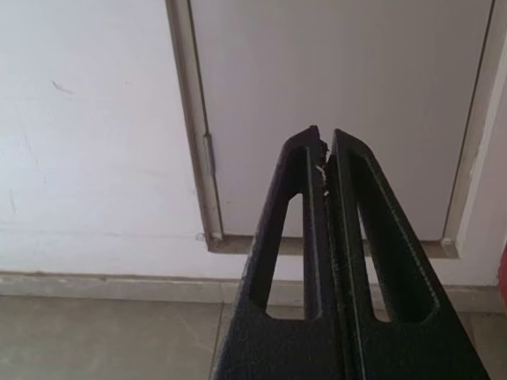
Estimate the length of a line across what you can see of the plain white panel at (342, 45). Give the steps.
Actual span ≈ 50.5 cm
Endpoints: (196, 45), (483, 45)
Span in the image = 483 − 196 = 287 px
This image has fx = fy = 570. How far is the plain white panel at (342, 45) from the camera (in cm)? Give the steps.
Distance from the camera = focal length × actual span / span in the image = 570 × 50.5 / 287 = 100.3 cm
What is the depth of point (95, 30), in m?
0.987
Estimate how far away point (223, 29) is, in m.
1.003
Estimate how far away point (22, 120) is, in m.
1.125
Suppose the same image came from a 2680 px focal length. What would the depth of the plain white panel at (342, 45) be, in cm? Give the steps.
Distance from the camera = focal length × actual span / span in the image = 2680 × 50.5 / 287 = 471.6 cm
